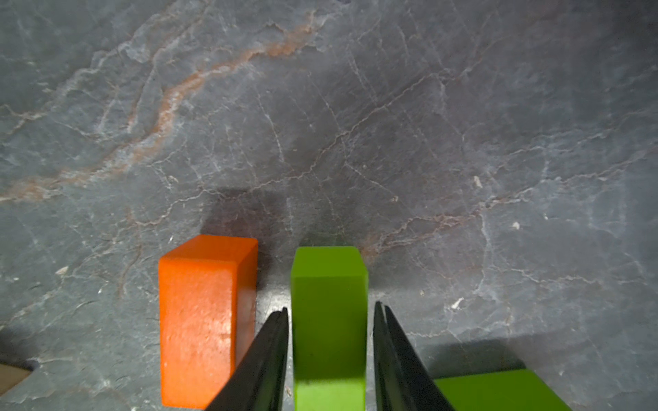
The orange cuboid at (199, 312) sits 5 centimeters from the gripper's fingertips.
